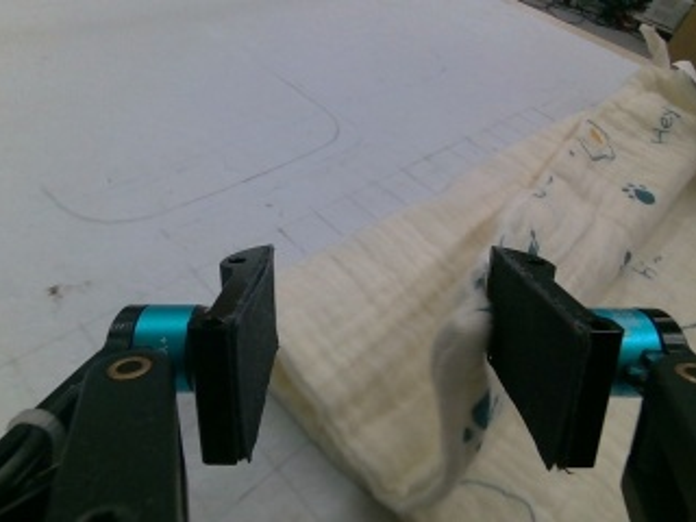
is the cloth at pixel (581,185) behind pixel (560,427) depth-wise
Yes
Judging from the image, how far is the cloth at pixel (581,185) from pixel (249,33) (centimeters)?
About 23.5 cm.
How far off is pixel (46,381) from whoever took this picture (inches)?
That's 5.1 in.
